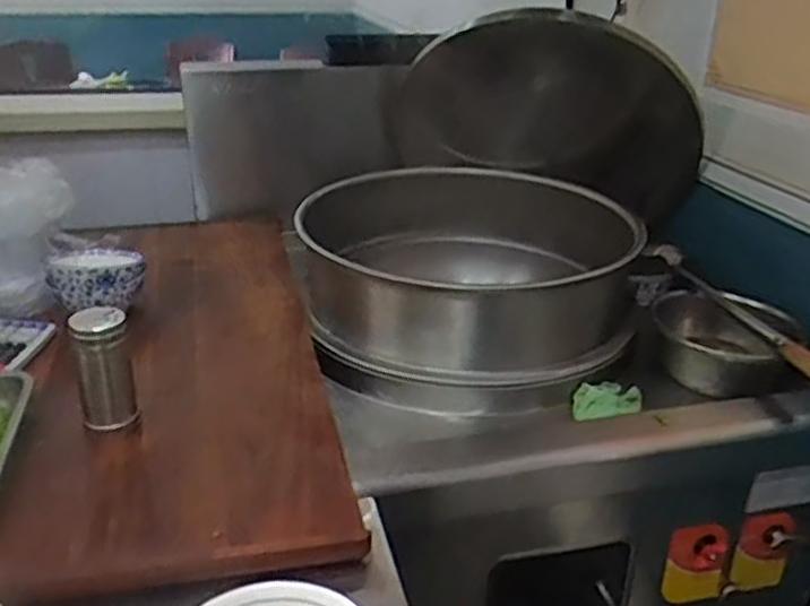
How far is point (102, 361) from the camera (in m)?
0.898
